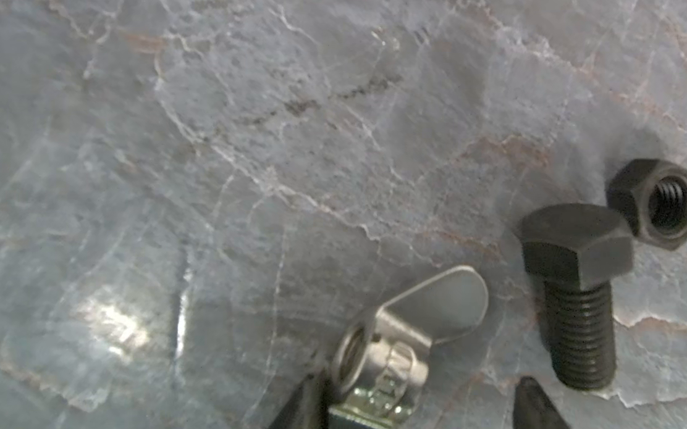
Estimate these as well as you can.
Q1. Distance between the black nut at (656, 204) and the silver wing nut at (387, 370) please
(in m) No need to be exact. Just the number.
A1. 0.08

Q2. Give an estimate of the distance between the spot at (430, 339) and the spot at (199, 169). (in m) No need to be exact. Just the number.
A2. 0.06

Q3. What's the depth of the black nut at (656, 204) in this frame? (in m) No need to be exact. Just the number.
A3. 0.10

